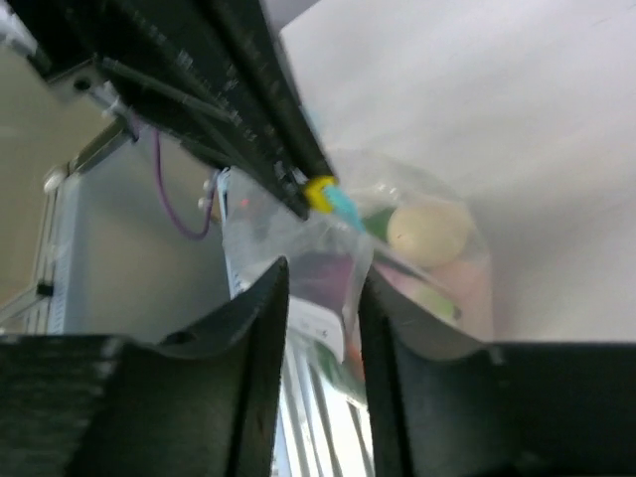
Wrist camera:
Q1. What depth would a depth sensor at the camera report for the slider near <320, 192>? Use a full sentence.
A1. In camera coordinates, the slider near <320, 192> has a depth of 13.4 centimetres.

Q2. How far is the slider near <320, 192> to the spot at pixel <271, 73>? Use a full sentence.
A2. From the slider near <320, 192> to the spot at pixel <271, 73> it is 4.1 centimetres.

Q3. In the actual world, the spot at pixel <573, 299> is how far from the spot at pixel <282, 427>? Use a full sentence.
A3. The spot at pixel <282, 427> lies at a distance from the spot at pixel <573, 299> of about 26.8 centimetres.

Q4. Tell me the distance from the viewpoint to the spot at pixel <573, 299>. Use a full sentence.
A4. The camera sees the spot at pixel <573, 299> at a depth of 28.4 centimetres.

